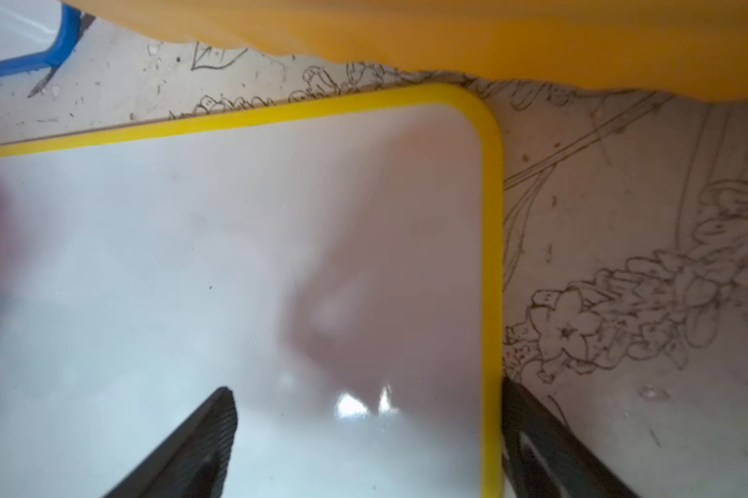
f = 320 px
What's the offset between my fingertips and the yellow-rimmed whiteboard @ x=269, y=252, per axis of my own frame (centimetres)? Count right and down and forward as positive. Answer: -3.9, -2.4, +4.4
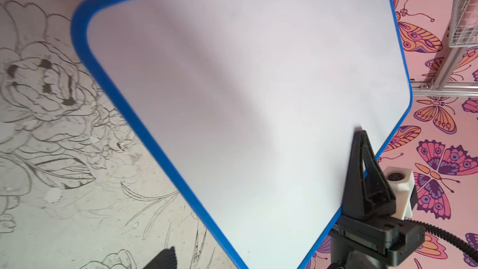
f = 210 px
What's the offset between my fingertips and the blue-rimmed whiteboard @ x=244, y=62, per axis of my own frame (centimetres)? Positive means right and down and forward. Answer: -1.1, -7.3, +7.4
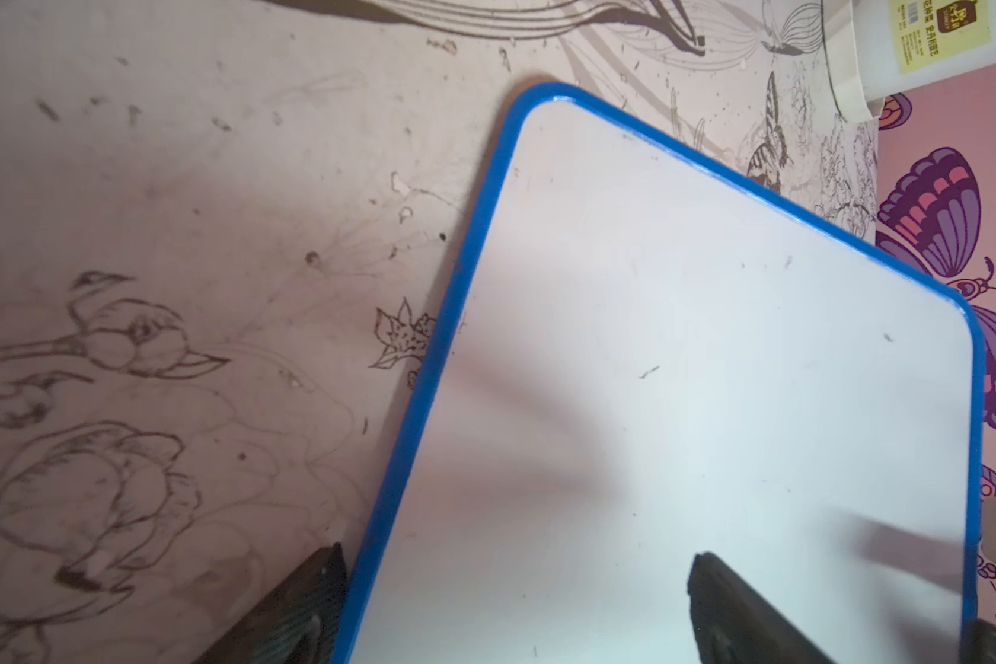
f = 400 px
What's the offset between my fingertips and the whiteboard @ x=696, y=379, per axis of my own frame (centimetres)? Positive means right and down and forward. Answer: +6.0, -1.9, +5.3
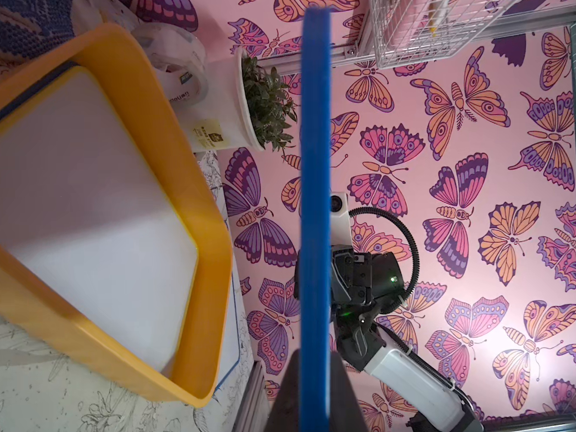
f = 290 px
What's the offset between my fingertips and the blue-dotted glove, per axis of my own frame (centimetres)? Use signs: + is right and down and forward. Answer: -24.9, -10.7, +20.9
